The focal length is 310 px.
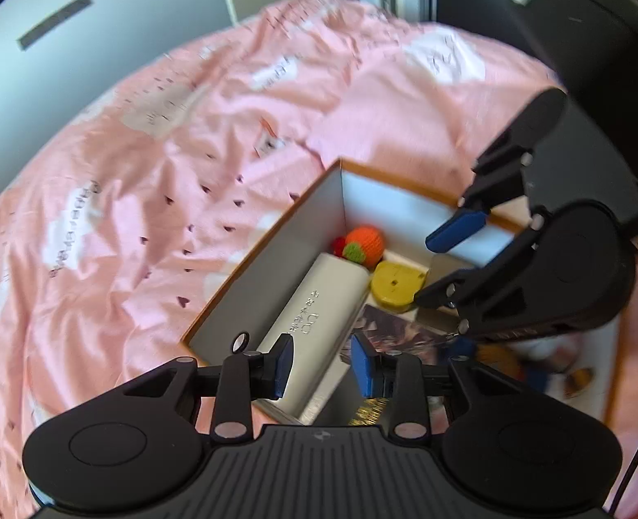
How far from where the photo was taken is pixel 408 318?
283mm

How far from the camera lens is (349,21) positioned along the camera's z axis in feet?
2.29

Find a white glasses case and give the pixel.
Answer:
(321,306)

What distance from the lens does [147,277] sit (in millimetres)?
324

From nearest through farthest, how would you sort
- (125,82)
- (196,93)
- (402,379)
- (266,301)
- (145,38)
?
(402,379), (266,301), (196,93), (125,82), (145,38)

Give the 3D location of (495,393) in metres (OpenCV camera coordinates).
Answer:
(0.053, 0.040, 0.075)

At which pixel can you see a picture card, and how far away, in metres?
[396, 335], 0.263 metres

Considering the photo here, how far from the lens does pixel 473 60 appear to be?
422 mm

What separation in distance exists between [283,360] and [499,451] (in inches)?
3.56

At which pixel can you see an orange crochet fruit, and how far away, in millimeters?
[364, 242], 310 millimeters

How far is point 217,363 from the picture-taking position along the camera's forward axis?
9.03 inches

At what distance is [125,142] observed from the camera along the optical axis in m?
0.46

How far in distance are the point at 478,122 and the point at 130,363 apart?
476 millimetres

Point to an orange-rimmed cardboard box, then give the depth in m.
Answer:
(321,187), 0.262 m

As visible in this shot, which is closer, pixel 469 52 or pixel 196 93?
pixel 469 52

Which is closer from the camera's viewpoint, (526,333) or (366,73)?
(526,333)

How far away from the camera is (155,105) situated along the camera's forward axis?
1.820 feet

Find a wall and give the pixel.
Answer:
(74, 43)

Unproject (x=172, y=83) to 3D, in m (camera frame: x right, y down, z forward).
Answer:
(-0.361, -0.436, 0.603)

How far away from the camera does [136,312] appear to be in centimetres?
29.2

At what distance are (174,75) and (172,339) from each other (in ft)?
2.34

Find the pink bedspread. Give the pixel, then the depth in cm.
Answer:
[136,199], 36.6 cm

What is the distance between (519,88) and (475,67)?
164 millimetres
